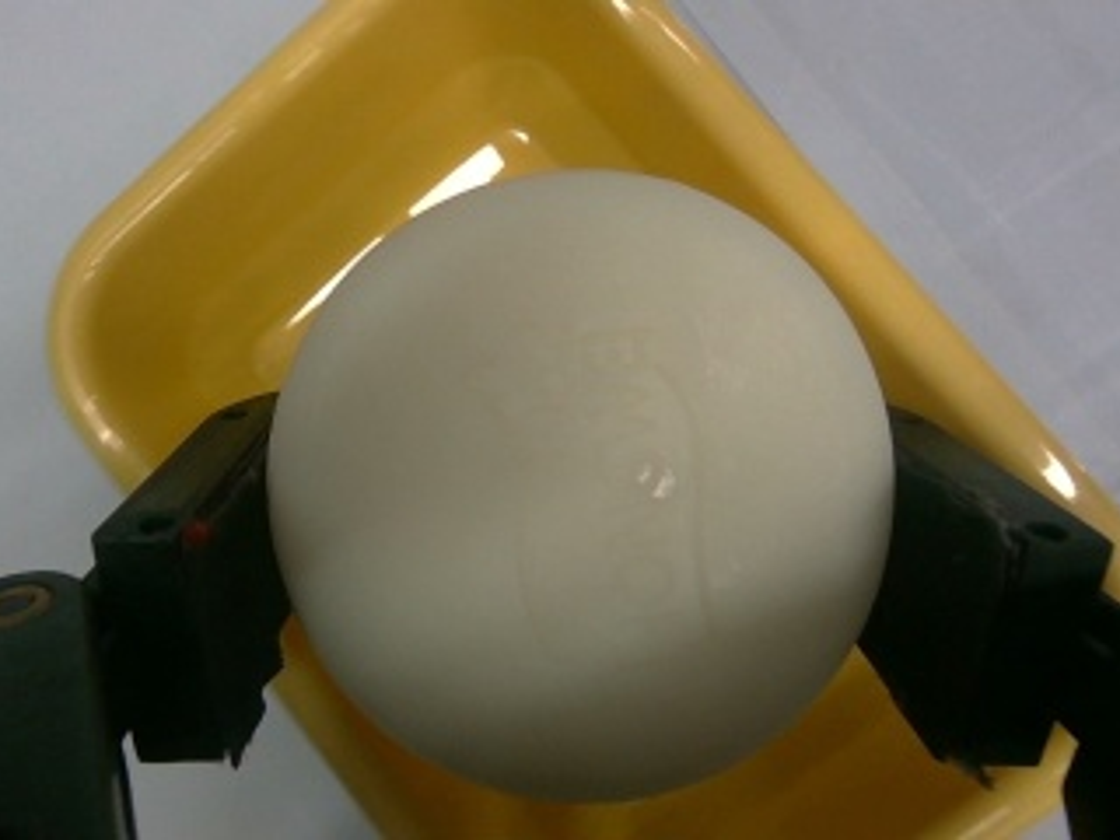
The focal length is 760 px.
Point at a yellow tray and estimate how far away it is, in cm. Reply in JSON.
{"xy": [425, 96], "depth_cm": 11.3}
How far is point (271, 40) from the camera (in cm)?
13.6
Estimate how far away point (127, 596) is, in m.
0.068
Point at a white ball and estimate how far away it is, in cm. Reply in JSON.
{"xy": [579, 449], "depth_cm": 6.6}
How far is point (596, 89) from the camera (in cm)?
10.8
